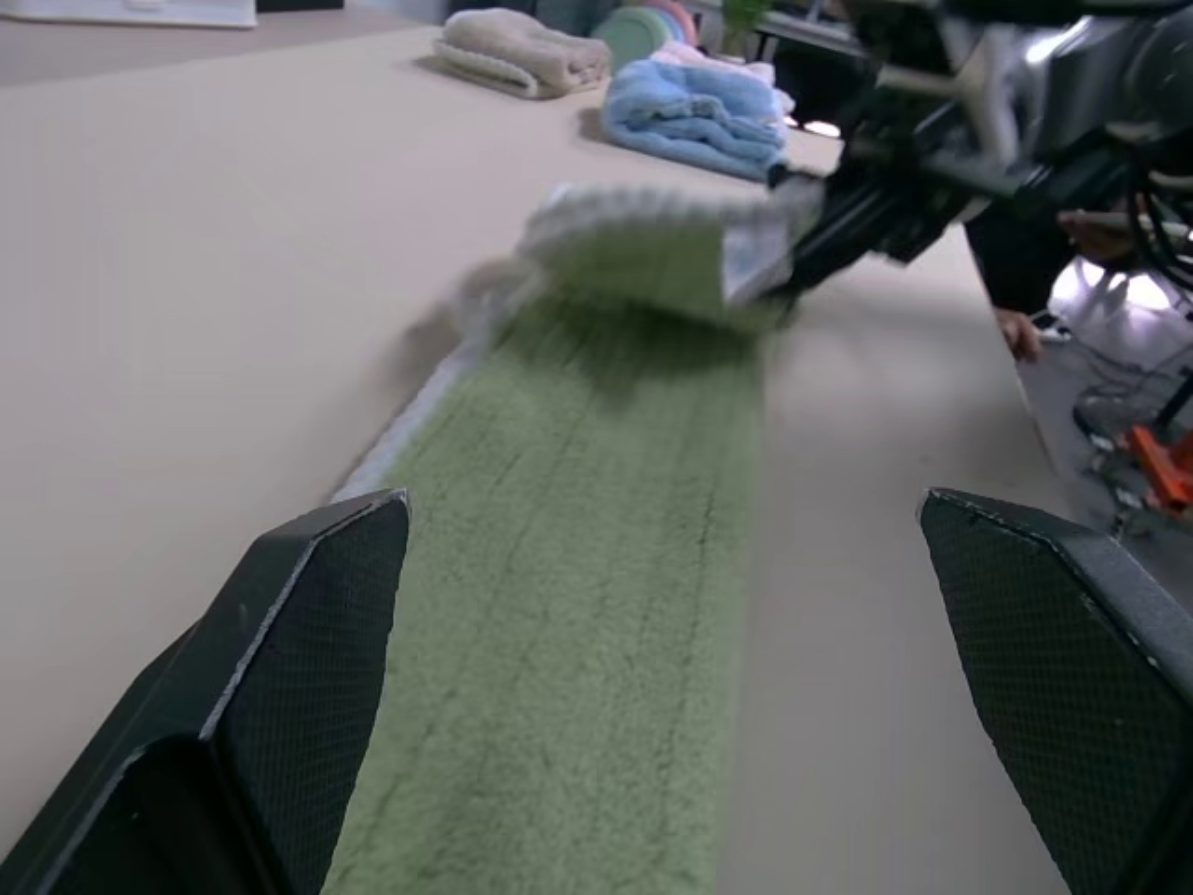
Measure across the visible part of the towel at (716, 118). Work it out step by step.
Actual size ≈ 14.2 cm
Edges: (609, 92), (784, 136)
Apparent size = √((784 − 609)² + (136 − 92)²) = 180 px
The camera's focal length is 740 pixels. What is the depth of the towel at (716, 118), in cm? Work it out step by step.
Distance = focal length × actual size / apparent size = 740 × 14.2 / 180 = 58.4 cm
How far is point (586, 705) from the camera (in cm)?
16.4
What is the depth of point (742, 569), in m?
0.21
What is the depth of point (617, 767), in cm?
15.3
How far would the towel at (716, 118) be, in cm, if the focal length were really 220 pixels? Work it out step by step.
Distance = focal length × actual size / apparent size = 220 × 14.2 / 180 = 17.4 cm
